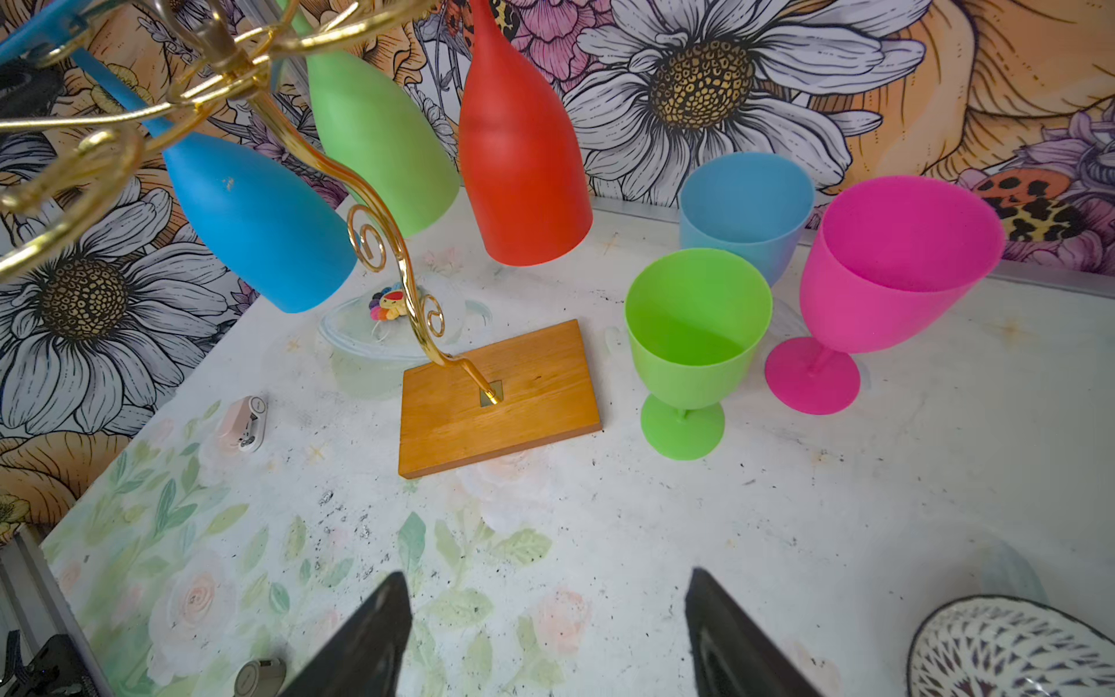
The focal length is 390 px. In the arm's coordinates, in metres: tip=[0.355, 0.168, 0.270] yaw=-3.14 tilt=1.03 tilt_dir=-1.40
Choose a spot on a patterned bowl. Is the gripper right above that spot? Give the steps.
Patterned bowl: at (993, 645)
Where the gripper would land: (627, 611)
Gap right in the image ≈ 0.220 m
Gap up in the image ≈ -0.018 m
Image right, in the arm's axes = (cos(yaw), sin(yaw)) = (cos(-3.14), sin(-3.14)) = (-1.000, -0.002)
Image up, in the arm's axes = (-sin(yaw), cos(yaw)) = (0.002, -1.000)
Move = gap right * image right + gap up * image up = 0.220 * (-1.000, -0.002) + (-0.018) * (0.002, -1.000) = (-0.220, 0.018) m
Goal = tip + move = (0.355, 0.168) + (-0.220, 0.018) = (0.135, 0.186) m
Distance to move = sqrt((-0.220)^2 + 0.018^2) = 0.221 m
Lined up (within 0.02 m)? 0.221 >= 0.02, so no
